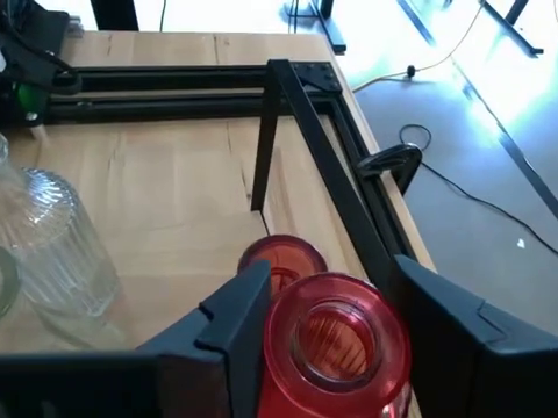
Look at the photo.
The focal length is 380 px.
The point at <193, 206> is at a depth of 36.0cm.
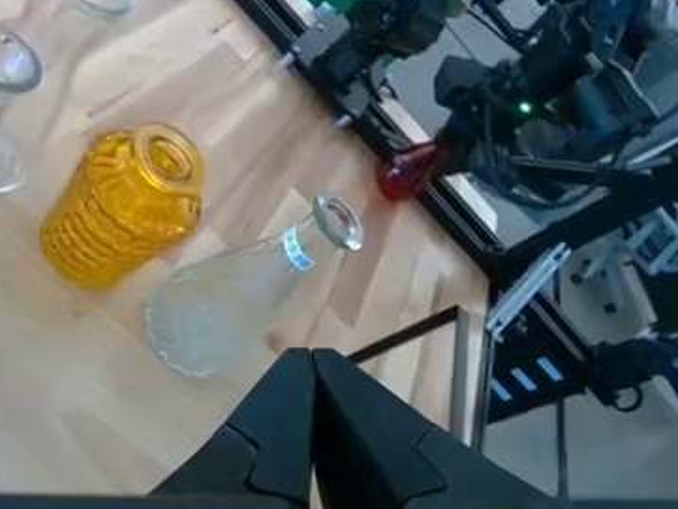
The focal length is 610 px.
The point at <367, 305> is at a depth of 64.7cm.
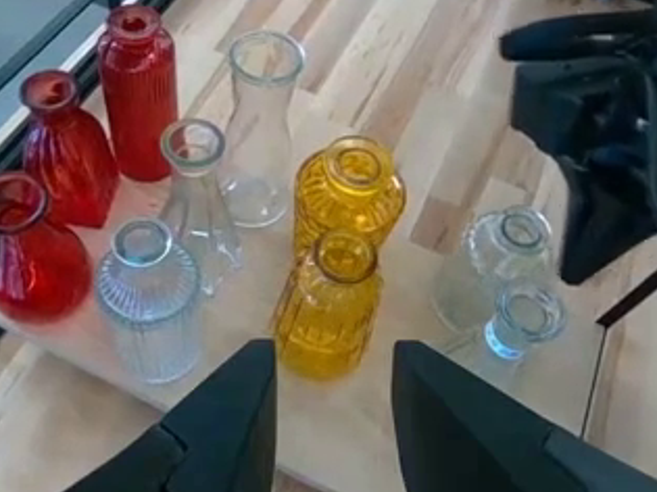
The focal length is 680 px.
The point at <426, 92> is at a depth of 67.8cm.
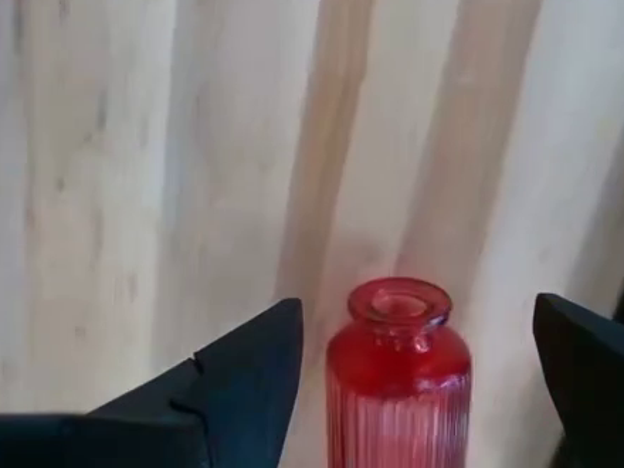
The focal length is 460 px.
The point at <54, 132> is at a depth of 16.4cm.
